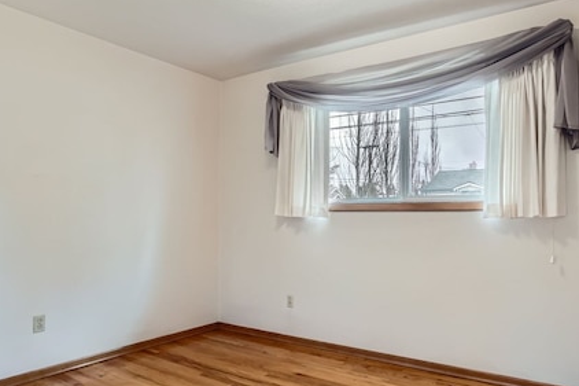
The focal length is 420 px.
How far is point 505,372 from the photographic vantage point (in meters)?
2.46

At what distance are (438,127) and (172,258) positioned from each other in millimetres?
2524

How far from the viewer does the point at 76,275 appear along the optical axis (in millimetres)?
3237

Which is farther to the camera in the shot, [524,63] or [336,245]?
[336,245]

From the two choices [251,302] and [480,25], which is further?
[251,302]

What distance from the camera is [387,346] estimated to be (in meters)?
3.01

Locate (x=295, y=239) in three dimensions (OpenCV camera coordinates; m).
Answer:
(0.07, 0.41, 3.63)

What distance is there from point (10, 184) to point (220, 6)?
1.76 m

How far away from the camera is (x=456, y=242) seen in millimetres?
2716

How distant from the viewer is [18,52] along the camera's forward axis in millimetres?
3024

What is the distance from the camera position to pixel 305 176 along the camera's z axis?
3451mm

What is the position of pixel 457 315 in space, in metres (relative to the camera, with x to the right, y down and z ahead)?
(1.14, 0.83, 2.68)

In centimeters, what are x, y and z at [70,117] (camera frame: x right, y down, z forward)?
(-153, -53, 326)

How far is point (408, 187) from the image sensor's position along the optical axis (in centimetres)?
303

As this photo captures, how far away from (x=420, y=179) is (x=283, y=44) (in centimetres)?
149

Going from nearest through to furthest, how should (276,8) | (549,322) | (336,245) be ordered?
(549,322) → (276,8) → (336,245)

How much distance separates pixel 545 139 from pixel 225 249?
9.71 ft

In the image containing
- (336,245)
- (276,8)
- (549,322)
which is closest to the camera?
(549,322)

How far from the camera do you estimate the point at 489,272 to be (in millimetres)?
2565

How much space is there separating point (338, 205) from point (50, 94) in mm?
2167

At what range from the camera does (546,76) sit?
92.6 inches

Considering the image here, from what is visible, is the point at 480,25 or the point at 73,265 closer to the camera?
the point at 480,25

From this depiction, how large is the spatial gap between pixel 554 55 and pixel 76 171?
3.29m
